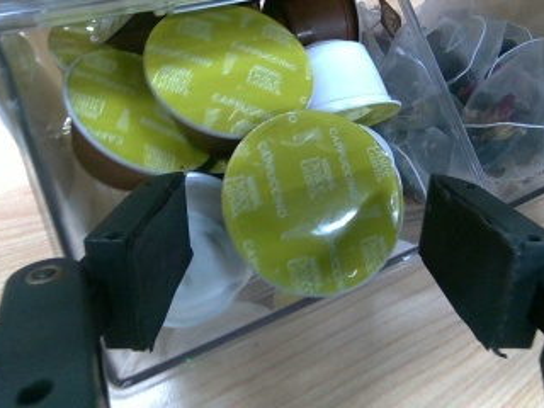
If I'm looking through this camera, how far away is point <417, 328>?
176 mm.
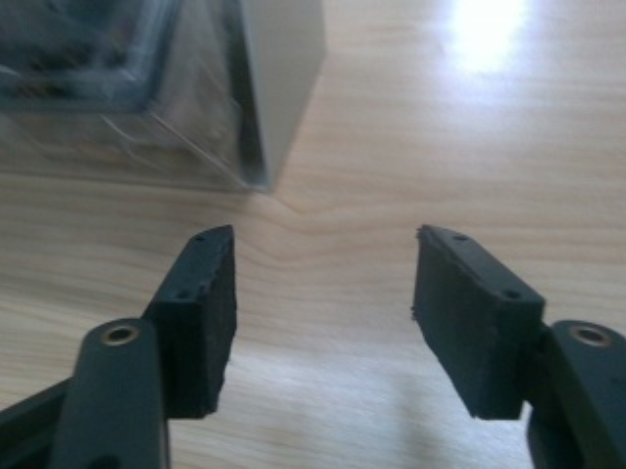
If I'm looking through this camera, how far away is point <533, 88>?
218 mm.
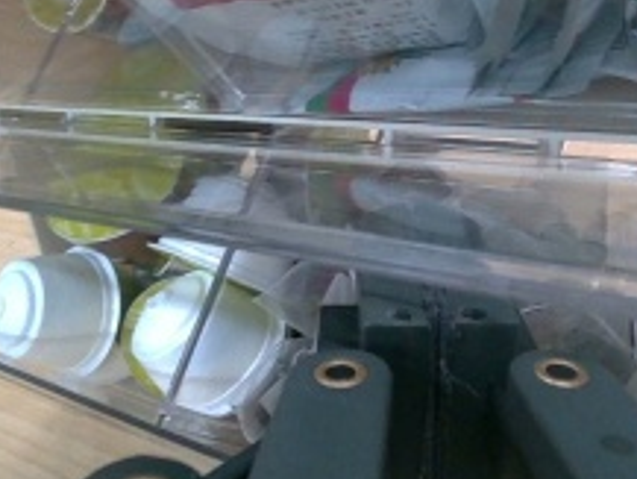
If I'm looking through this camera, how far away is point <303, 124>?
175 mm.
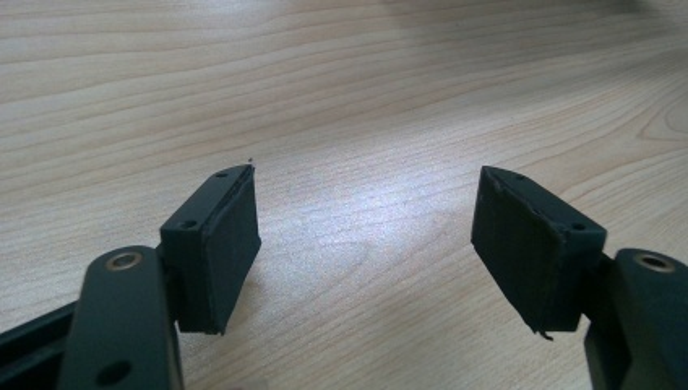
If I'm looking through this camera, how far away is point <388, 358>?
113 mm.
